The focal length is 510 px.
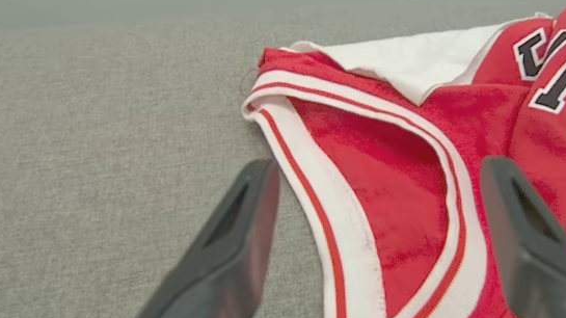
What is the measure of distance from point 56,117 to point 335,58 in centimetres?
14.8

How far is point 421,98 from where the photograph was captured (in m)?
0.23

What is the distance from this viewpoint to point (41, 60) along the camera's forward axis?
358 millimetres

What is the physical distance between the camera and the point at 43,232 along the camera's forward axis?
22.7cm

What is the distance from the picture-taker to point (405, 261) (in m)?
0.19

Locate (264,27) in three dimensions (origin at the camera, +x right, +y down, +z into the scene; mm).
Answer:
(-13, -94, 372)

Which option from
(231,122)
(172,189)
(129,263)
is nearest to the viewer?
(129,263)

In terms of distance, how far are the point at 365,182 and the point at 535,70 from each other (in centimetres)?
9.5

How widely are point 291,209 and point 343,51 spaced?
0.10 metres

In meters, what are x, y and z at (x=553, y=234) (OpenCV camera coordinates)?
(0.043, 0.012, 0.076)

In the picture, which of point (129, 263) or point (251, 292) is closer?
point (251, 292)

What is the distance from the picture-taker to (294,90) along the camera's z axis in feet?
0.82

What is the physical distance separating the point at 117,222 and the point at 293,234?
0.237 feet

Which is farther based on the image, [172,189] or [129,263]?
[172,189]

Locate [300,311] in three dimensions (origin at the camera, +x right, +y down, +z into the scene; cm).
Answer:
(0.6, 5.3, 18.4)

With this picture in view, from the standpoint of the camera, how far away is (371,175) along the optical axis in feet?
0.72

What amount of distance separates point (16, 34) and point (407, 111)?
0.32 metres

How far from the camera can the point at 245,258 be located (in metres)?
0.09

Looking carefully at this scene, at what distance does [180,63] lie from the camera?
0.33m

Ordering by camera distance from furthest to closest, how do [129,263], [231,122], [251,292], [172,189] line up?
1. [231,122]
2. [172,189]
3. [129,263]
4. [251,292]

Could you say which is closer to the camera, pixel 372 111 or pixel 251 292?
pixel 251 292

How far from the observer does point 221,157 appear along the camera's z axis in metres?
0.25
